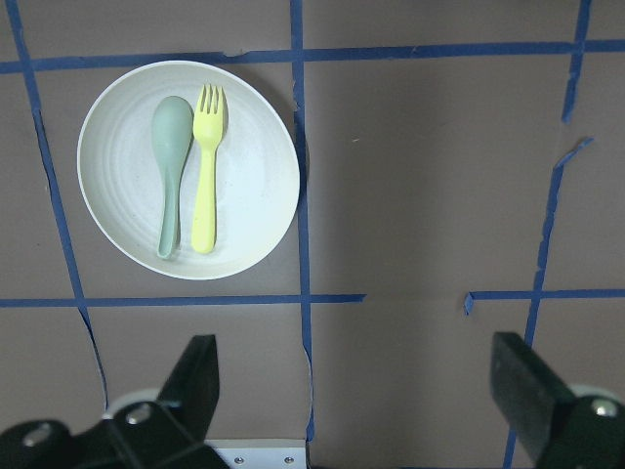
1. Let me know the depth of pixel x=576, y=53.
15.2 inches or so.
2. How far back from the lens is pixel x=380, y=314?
Maybe 18.9 inches.
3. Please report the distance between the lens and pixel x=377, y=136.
16.3 inches from the camera.
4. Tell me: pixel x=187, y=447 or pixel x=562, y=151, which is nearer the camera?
The closer one is pixel x=187, y=447.
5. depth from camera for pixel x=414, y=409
Approximately 20.7 inches.
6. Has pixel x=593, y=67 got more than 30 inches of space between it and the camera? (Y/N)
N
